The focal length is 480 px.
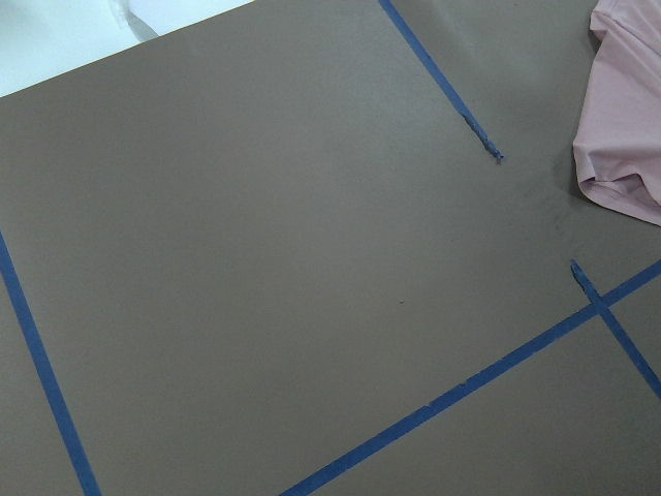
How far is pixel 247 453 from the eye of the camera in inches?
13.56

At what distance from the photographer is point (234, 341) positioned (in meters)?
0.367

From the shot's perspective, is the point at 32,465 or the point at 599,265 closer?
the point at 32,465

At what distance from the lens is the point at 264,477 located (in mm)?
340

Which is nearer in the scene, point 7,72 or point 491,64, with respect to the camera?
point 491,64

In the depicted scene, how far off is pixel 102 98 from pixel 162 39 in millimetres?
80

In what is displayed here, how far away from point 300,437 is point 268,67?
1.054ft

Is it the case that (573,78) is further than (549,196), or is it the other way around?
(573,78)

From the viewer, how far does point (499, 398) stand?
0.368 m

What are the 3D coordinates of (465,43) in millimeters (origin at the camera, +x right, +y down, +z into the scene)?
(131, -202, 468)

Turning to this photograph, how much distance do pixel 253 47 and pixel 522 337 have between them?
35.0 centimetres

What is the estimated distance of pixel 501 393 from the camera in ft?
1.211

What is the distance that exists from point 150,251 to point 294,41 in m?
0.238

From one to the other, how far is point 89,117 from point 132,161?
0.059 m

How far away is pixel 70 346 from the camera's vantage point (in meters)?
0.358

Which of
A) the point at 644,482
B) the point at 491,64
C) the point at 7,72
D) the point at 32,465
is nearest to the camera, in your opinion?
the point at 32,465

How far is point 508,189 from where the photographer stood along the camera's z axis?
0.423 metres

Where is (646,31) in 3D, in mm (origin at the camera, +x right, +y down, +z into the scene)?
(324, -226, 490)

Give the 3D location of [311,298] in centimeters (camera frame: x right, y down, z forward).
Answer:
(-1.6, 3.8, 38.2)

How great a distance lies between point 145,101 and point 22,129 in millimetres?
104

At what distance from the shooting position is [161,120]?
0.420 m

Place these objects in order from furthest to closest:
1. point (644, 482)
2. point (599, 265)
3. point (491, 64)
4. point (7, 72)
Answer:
point (7, 72) > point (491, 64) > point (599, 265) > point (644, 482)

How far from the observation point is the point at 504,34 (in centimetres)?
47.5
